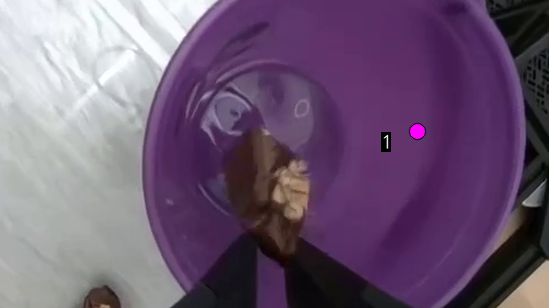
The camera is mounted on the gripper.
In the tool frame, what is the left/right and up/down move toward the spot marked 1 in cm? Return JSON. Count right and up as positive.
{"right_cm": 7.5, "up_cm": 2.0}
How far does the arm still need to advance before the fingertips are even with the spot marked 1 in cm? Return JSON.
{"answer_cm": 7.6}
